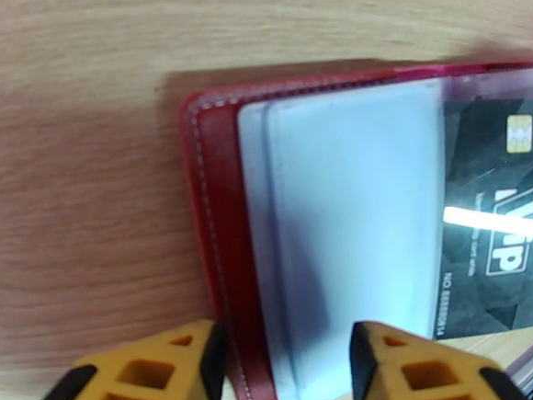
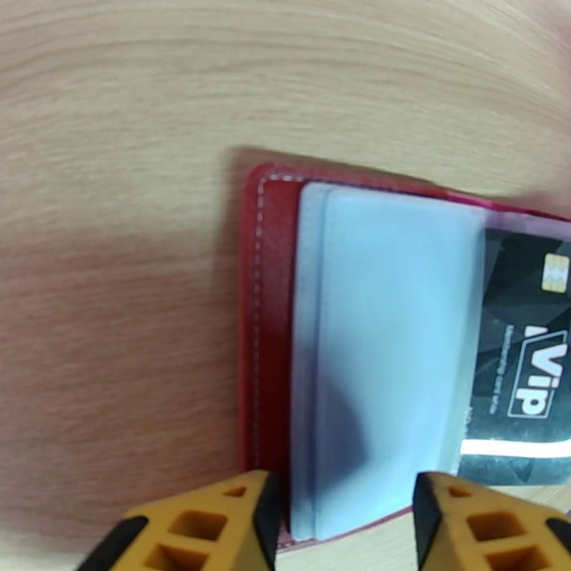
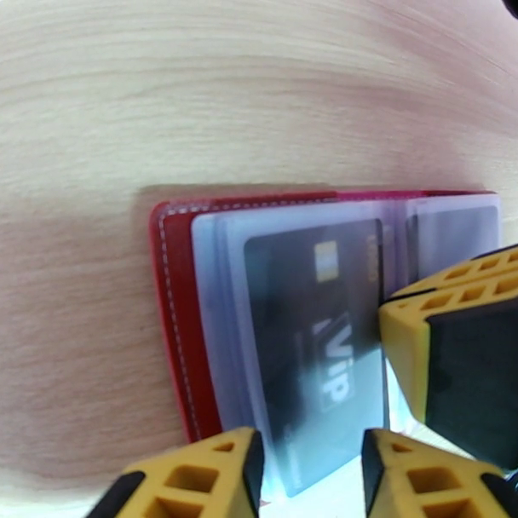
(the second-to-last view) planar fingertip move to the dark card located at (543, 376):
right by 6cm, up by 1cm
